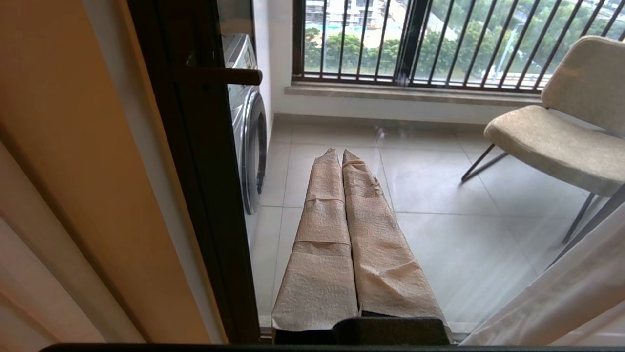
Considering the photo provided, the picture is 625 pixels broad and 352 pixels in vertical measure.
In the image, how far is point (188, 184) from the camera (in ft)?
1.984

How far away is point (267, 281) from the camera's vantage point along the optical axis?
1325 millimetres

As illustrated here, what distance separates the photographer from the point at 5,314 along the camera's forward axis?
50.6 cm

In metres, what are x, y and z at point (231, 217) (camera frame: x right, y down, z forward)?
(-0.179, 0.074, 0.682)

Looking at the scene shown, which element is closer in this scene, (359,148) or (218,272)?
(218,272)

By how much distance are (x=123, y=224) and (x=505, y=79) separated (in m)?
2.313

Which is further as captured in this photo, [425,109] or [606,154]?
[425,109]

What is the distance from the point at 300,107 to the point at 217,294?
1.473 m

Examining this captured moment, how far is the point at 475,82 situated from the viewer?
2084mm

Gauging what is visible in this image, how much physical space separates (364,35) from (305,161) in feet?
2.767

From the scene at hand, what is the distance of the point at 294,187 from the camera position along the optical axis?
1.722 meters

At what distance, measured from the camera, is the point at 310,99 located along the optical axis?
6.728 feet

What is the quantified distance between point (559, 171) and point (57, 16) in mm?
1730

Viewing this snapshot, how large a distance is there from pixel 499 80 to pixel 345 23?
109.0cm

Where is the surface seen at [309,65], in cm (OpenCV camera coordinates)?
(-2.8, -75.6, 202.5)

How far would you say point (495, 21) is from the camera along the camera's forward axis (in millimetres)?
1871

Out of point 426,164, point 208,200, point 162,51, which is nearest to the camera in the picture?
point 162,51

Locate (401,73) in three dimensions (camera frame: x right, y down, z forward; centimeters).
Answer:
(57.0, -71.6, 205.3)

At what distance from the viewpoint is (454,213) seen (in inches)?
64.72

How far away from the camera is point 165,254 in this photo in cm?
61.4

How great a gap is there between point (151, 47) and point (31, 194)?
0.294m

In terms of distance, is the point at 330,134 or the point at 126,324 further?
the point at 330,134

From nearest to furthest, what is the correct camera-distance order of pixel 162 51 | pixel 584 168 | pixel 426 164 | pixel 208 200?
pixel 162 51 < pixel 208 200 < pixel 584 168 < pixel 426 164
